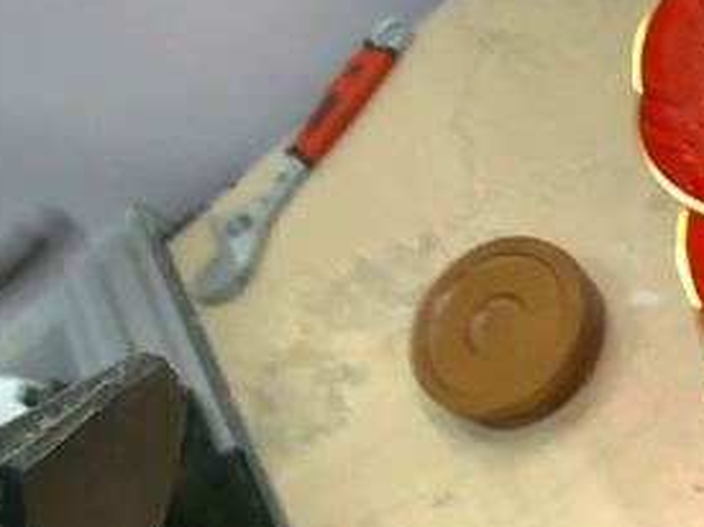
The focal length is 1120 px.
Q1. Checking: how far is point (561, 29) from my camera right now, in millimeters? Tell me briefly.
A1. Approximately 751mm.

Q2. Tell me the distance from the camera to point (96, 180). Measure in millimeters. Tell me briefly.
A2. 888mm from the camera.

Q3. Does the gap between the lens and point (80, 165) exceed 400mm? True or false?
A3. true

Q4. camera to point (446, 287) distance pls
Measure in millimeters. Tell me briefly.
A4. 654mm from the camera.

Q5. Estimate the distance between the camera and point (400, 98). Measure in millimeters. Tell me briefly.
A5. Approximately 811mm.

